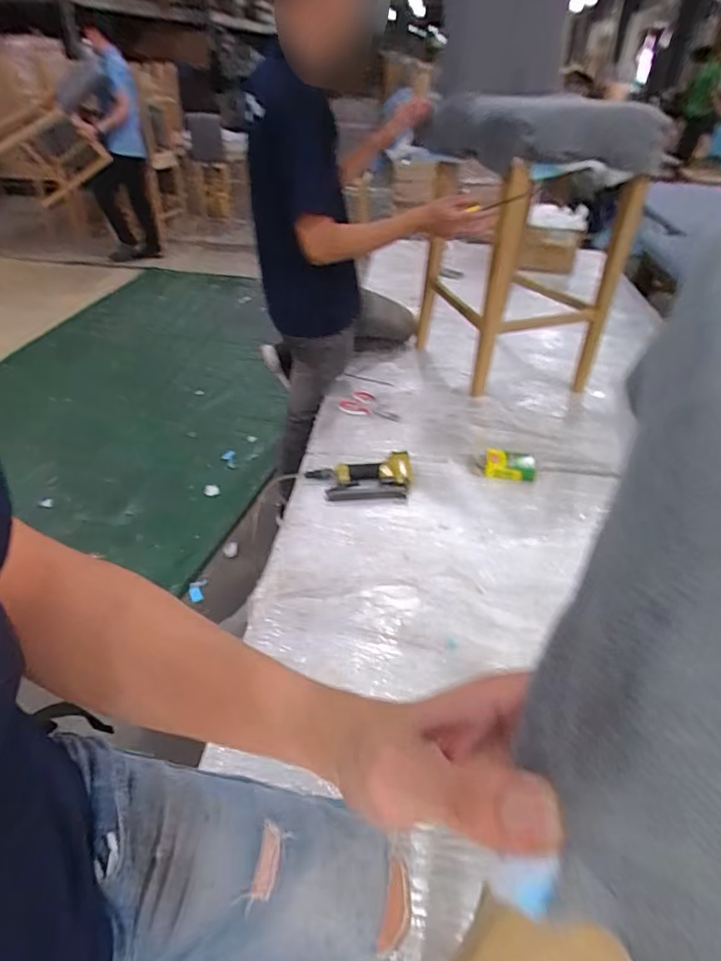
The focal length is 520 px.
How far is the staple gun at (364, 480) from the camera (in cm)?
117.6
